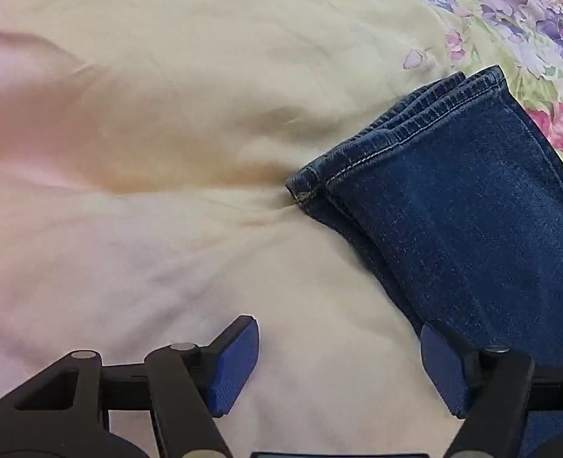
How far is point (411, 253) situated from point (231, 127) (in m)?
0.10

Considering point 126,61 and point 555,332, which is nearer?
point 126,61

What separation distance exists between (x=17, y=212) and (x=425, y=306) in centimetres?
17.1

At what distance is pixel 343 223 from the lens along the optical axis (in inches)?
7.81

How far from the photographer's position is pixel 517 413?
69mm

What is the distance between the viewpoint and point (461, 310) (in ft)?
0.68

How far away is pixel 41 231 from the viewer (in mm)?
141

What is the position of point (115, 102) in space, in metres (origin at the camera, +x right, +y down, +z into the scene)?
(-0.064, -0.047, 0.161)

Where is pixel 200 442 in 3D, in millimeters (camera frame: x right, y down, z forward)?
(-14, 35, 68)

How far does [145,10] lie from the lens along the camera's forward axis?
178 millimetres

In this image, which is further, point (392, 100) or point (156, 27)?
point (392, 100)

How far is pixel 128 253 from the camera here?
0.504 ft

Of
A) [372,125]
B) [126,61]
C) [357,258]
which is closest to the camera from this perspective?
[126,61]

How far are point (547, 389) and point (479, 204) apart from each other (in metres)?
0.17

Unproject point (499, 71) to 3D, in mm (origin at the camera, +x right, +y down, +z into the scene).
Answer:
(143, -106, 267)

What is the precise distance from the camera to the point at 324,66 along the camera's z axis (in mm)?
229

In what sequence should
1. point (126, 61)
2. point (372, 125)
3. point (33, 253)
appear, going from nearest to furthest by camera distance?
point (33, 253), point (126, 61), point (372, 125)

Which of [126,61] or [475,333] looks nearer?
[126,61]

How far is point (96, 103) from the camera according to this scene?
0.16 metres

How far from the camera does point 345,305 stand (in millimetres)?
182

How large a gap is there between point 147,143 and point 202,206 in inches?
1.28

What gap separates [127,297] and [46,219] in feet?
0.13

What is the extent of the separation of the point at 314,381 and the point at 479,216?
14.0cm
